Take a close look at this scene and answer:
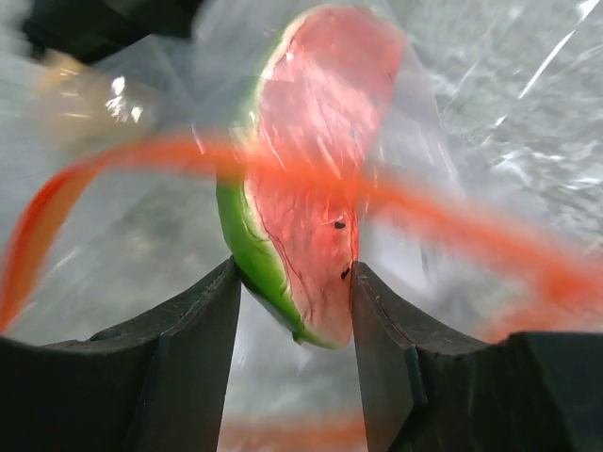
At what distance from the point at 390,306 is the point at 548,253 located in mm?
176

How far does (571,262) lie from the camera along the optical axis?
220mm

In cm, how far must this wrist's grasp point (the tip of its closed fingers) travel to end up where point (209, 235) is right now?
10.0

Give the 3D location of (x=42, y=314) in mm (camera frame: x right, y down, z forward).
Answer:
(-165, 56, 227)

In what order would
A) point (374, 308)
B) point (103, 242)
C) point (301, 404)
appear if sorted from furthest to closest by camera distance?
point (103, 242) > point (301, 404) > point (374, 308)

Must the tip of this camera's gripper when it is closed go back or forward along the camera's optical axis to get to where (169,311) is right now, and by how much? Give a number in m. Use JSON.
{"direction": "back", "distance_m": 0.057}

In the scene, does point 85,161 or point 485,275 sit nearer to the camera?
point 485,275

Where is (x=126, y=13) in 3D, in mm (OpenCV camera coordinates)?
(-76, -89, 154)

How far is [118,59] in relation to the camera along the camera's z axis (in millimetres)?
193

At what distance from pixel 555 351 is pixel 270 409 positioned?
0.681ft

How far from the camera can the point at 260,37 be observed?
24.2 cm

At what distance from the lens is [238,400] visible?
8.40 inches

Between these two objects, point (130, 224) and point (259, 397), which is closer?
point (259, 397)

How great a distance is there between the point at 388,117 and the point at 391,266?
3.81 inches

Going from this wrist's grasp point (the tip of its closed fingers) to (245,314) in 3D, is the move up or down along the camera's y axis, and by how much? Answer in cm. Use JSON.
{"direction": "down", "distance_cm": 3.6}

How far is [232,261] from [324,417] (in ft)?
0.410

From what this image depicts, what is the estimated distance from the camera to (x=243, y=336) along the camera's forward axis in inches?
8.63

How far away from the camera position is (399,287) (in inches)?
8.71

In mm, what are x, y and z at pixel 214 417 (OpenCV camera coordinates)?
(-26, 54, 103)

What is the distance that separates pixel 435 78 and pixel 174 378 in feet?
0.788

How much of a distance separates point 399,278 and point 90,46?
0.201 meters

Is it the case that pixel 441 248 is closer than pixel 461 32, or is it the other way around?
pixel 441 248

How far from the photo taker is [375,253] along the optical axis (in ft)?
0.739

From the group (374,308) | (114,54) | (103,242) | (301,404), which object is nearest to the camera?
(374,308)

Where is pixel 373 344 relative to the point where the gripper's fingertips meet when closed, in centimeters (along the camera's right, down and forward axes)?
(2.1, 1.1, -5.7)

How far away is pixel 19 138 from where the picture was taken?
0.248 meters

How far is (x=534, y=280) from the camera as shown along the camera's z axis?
8.62 inches
